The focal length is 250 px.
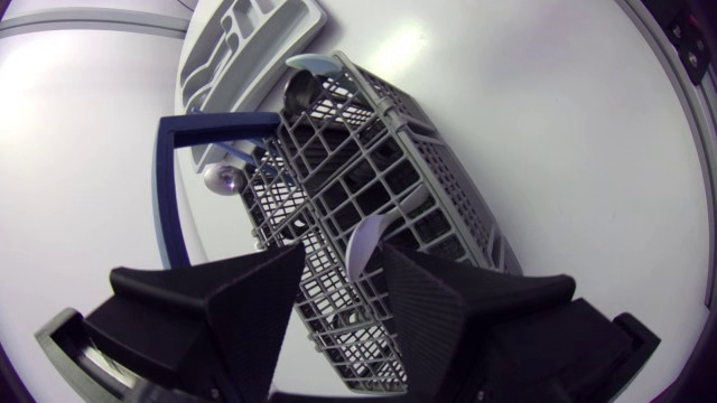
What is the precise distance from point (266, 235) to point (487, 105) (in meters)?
0.221

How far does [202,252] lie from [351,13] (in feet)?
2.079

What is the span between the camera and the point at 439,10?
20.4cm

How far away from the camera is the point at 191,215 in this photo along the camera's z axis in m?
0.603

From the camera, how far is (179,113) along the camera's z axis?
616 mm

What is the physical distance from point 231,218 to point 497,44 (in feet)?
1.647

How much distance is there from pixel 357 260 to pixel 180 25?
0.940 meters

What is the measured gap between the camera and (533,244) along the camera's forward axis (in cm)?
17.9

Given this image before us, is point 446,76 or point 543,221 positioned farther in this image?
point 446,76

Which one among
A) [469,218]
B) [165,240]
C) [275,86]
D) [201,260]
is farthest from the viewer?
[201,260]

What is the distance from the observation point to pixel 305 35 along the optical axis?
265mm

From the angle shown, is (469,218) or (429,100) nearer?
(469,218)

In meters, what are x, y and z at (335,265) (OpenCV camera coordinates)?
(-0.008, 0.052, 0.153)

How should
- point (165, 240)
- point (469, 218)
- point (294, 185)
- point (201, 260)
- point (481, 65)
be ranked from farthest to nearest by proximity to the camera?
point (201, 260) > point (481, 65) > point (294, 185) > point (469, 218) > point (165, 240)

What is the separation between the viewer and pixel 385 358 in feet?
0.446

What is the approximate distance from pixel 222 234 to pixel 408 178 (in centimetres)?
48.7

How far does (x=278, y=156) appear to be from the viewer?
0.582 ft

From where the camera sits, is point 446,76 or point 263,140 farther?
point 446,76

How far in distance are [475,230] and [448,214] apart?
0.129 ft

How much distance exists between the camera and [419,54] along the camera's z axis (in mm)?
225

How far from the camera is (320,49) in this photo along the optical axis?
29.4 cm

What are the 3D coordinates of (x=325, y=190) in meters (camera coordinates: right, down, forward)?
(-0.014, 0.005, 0.151)

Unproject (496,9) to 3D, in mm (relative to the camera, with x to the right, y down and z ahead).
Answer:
(143, -167, 171)
